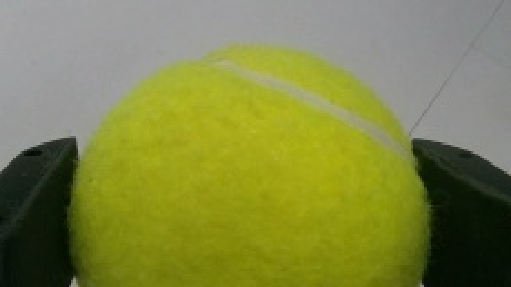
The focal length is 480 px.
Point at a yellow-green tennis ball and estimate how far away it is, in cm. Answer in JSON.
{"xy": [247, 208], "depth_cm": 7.6}
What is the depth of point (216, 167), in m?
0.08
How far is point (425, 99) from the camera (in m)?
0.19
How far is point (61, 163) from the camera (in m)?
0.10
